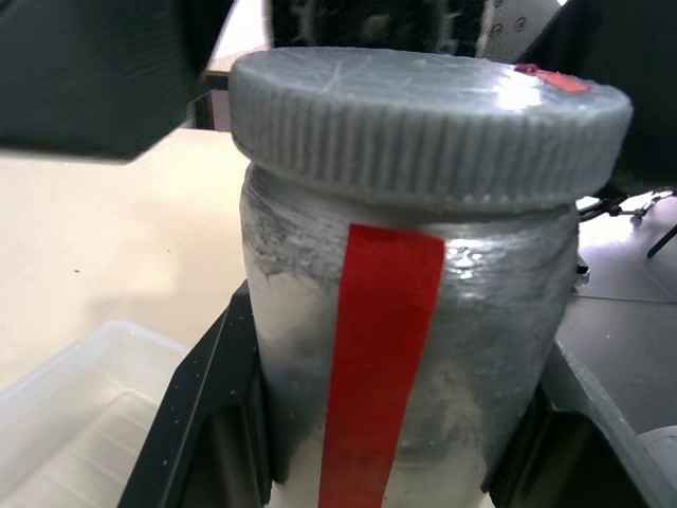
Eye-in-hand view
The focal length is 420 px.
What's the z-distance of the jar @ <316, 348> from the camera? 55 mm
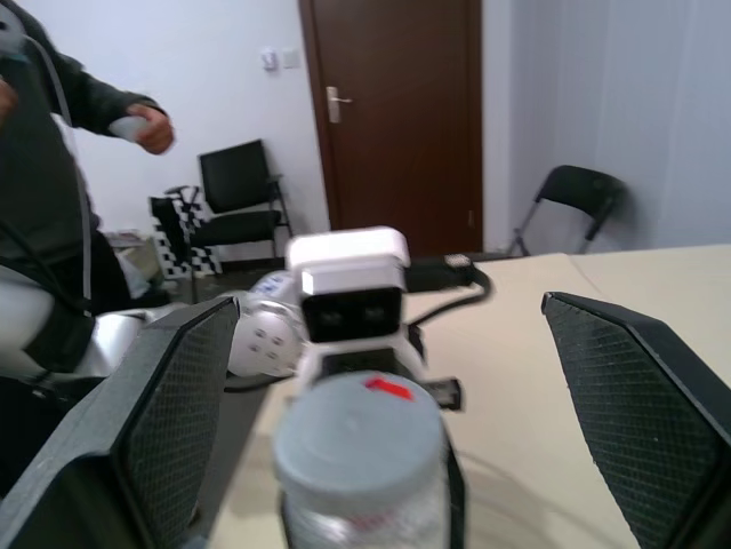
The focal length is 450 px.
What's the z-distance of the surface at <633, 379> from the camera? 72 mm
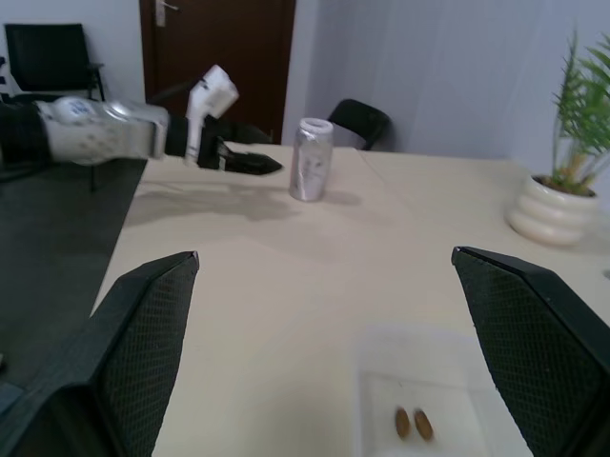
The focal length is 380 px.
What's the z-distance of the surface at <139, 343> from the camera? 66 mm
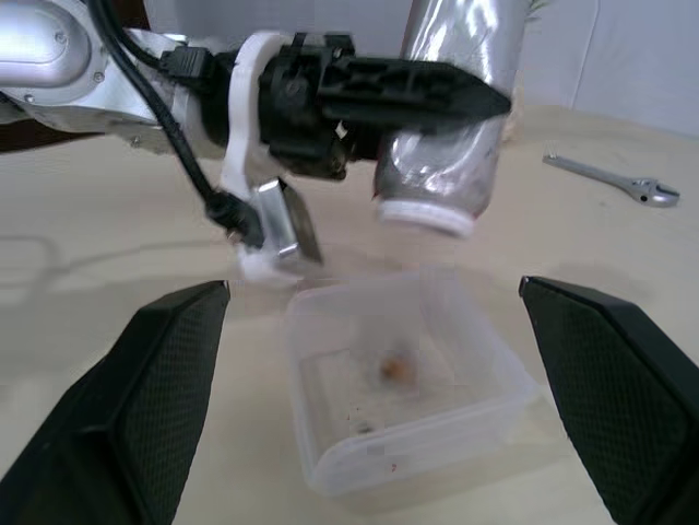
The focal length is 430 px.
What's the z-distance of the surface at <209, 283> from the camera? 96 mm
